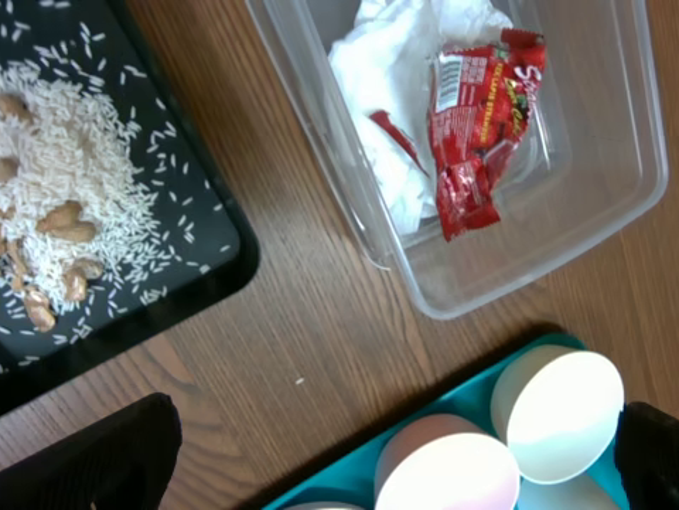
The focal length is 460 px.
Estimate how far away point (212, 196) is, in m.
0.290
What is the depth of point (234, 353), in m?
0.320
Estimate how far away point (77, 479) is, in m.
0.066
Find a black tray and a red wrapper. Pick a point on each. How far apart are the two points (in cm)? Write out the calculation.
Black tray: at (214, 269), depth ~ 30.1 cm
Red wrapper: at (476, 121), depth ~ 29.8 cm
Offset in the image plane ~ 19.6 cm
Depth offset = 30.1 - 29.8 = 0.3 cm
Straight-line distance = sqrt(offset in the image plane**2 + depth offset**2) = sqrt(19.6**2 + 0.3**2) = 19.6 cm
